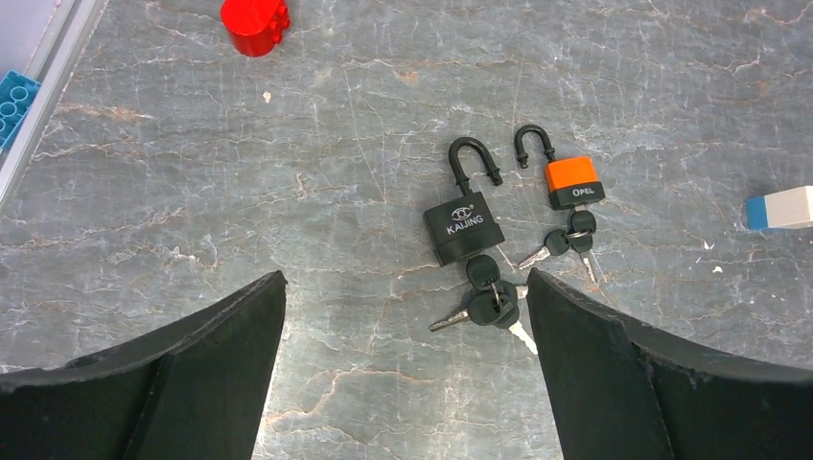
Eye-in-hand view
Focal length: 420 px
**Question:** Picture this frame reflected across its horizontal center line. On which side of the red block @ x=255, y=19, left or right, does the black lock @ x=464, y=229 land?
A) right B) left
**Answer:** A

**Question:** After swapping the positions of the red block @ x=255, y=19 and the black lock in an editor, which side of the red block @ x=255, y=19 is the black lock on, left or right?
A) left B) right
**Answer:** A

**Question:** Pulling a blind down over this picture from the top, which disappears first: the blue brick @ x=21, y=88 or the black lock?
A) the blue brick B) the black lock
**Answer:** A

